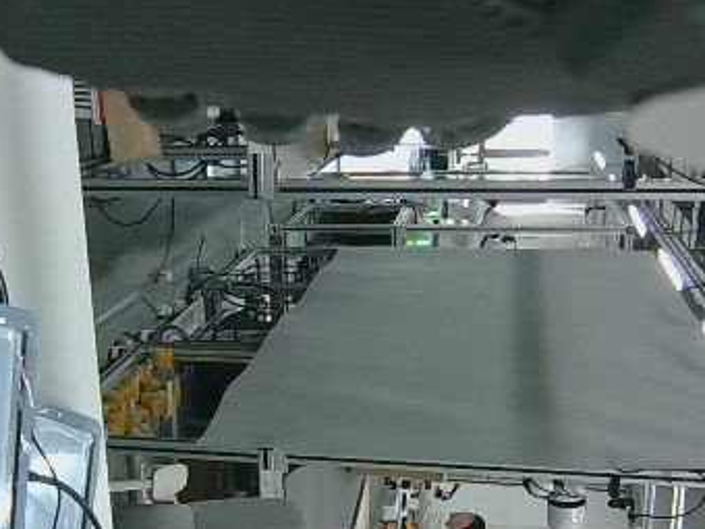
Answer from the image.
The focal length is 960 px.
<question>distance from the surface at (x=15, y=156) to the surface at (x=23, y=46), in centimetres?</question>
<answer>I'd say 97.3 cm.</answer>
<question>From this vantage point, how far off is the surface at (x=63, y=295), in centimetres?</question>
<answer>That's 112.6 cm.</answer>
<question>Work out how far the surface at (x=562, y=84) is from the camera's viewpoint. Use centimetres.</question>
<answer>About 10.2 cm.</answer>
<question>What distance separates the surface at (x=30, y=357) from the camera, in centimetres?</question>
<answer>It's about 84.8 cm away.</answer>
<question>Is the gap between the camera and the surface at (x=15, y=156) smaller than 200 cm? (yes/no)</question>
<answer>yes</answer>
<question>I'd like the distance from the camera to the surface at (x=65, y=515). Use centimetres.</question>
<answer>Its depth is about 99.1 cm.</answer>
